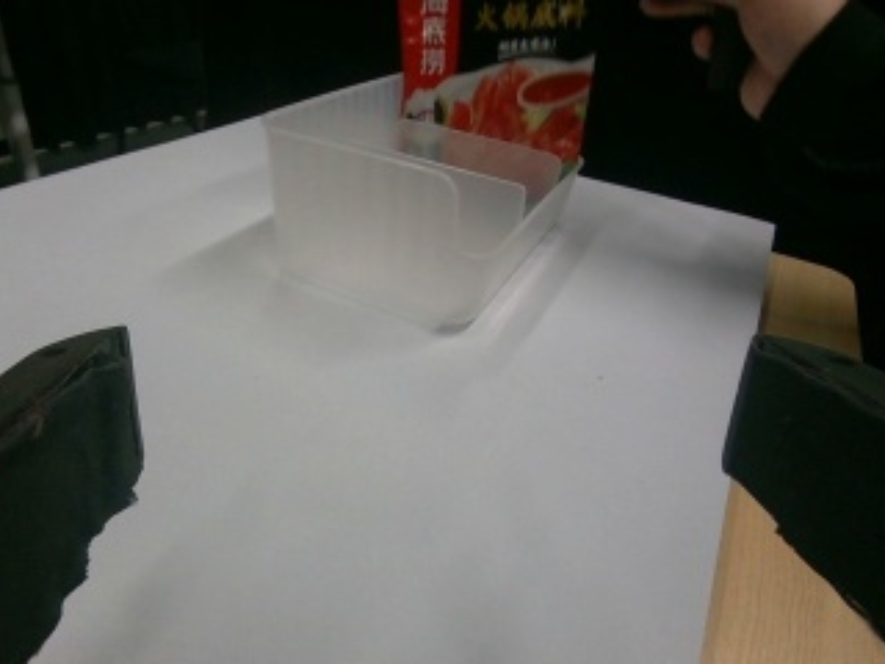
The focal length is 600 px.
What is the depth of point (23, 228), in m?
0.397
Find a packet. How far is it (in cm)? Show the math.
Position in the image: (496, 53)
Opposite edges: (405, 87), (590, 87)
Span in the image = 590 - 405 = 185 px
Physical span ~ 13.4 cm
Depth = focal length * physical span / span in the image = 600 * 13.4 / 185 = 43.5 cm
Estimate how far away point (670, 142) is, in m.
0.581
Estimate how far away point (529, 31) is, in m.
0.420
